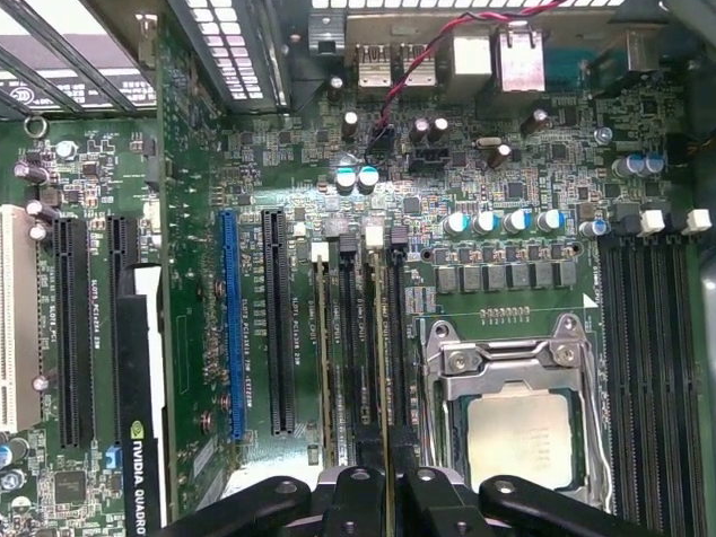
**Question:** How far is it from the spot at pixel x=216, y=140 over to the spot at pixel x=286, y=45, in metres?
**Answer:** Roughly 0.044 m.

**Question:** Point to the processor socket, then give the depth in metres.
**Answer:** x=518, y=430, 0.182 m

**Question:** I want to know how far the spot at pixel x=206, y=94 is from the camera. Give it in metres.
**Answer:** Roughly 0.155 m.

